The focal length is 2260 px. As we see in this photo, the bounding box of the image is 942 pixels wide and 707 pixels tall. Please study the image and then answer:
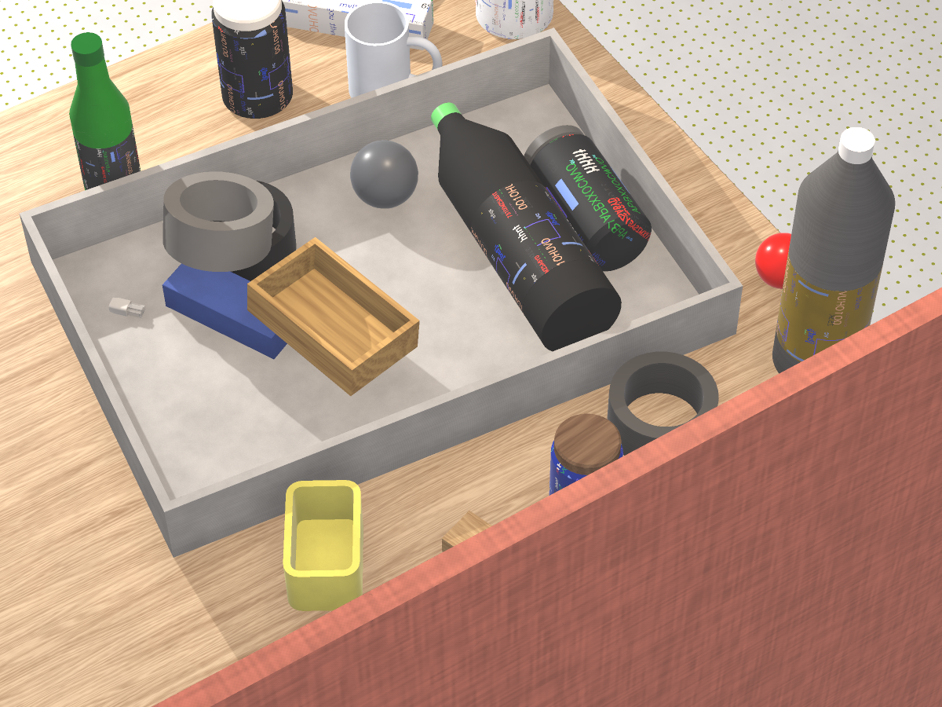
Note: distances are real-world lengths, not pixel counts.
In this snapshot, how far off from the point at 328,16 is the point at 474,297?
1.362 ft

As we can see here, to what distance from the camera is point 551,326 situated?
217.8cm

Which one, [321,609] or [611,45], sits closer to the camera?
[321,609]

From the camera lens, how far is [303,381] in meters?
2.212

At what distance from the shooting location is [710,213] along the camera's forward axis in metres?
2.349

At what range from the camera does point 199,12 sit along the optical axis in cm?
360.5

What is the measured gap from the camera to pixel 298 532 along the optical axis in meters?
2.102

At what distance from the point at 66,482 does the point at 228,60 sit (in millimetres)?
503

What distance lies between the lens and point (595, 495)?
1.541 m

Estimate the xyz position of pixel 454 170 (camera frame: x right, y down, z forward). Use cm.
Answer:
(-1.7, -18.5, 228.3)

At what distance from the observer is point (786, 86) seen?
11.468 ft

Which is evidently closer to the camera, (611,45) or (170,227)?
(170,227)

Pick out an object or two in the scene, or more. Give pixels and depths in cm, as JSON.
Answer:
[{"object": "mug", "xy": [380, 46], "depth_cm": 236.7}, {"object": "block", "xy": [220, 306], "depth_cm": 222.6}]

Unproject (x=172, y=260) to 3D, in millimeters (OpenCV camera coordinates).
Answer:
(-305, -95, 2309)

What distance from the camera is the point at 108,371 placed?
222.0 centimetres

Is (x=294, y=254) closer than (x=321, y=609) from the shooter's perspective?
No

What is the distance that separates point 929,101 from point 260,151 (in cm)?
148.0

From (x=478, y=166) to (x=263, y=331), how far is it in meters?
0.275
